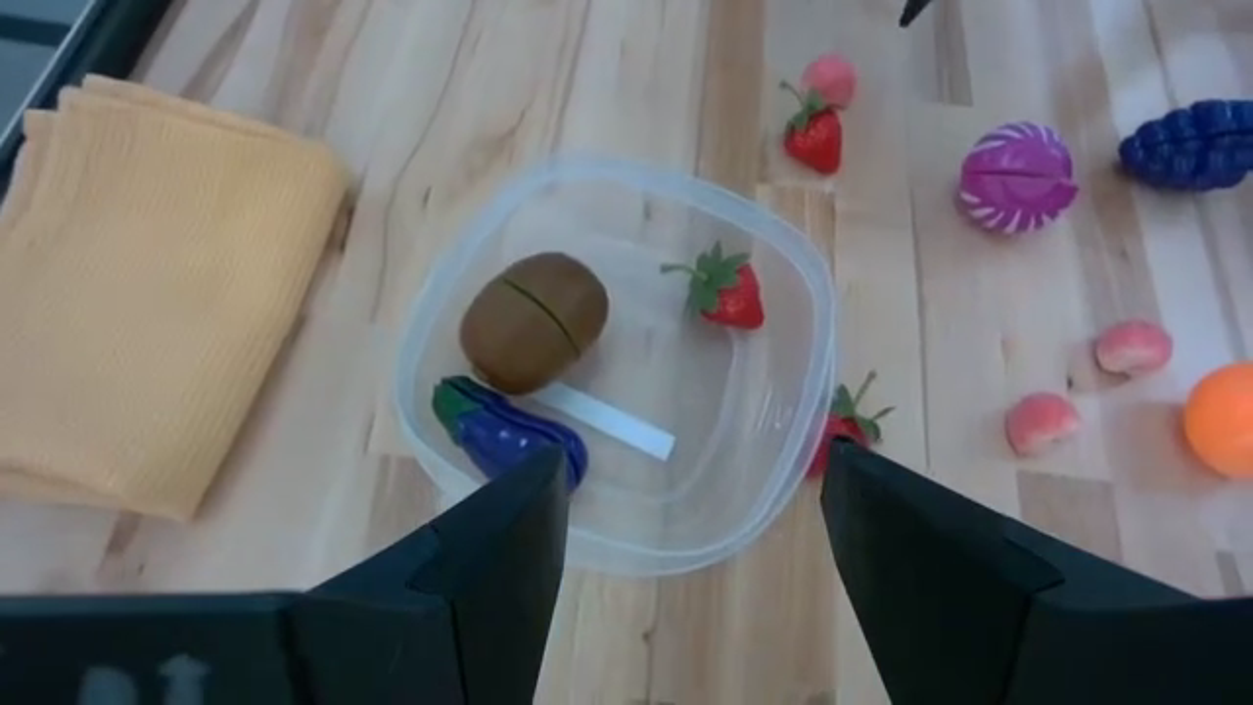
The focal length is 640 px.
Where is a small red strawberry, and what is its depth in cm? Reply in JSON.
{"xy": [815, 134], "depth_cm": 33.9}
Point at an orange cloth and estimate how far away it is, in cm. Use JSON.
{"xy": [171, 206], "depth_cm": 29.2}
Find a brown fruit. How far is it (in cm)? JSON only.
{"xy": [533, 322], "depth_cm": 25.6}
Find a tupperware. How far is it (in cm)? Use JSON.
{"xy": [694, 400], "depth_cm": 29.8}
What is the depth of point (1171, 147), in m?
0.346
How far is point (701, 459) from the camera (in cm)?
28.8
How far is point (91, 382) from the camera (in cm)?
25.4
